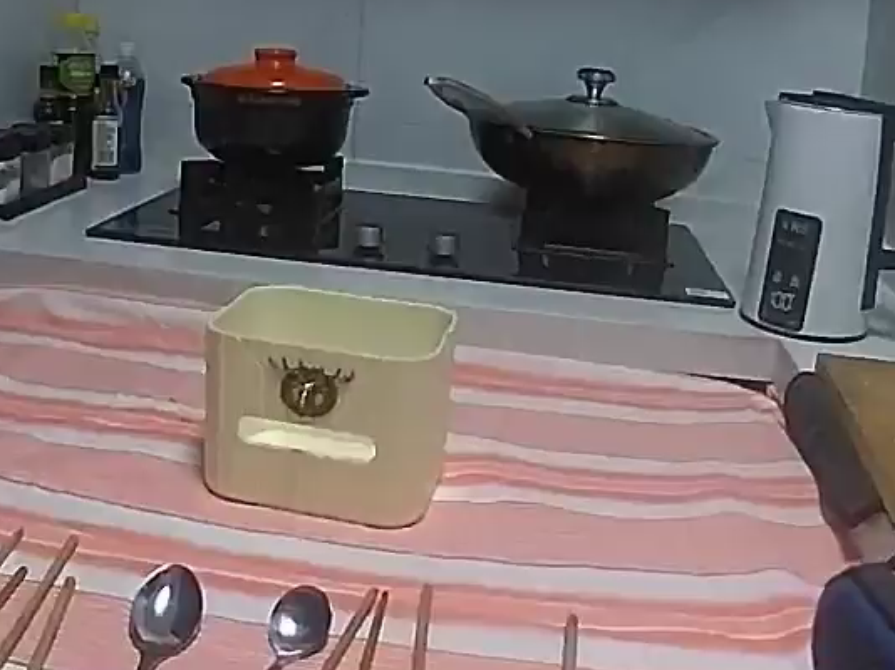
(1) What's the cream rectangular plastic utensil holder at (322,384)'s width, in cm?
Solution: 16.9 centimetres.
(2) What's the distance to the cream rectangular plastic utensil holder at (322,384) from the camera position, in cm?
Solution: 68.1 centimetres.
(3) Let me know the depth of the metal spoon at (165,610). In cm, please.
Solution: 54.7 centimetres.
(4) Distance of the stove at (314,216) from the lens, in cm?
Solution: 131.3 centimetres.
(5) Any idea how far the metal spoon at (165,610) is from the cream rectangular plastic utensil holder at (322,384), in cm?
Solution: 19.4 centimetres.
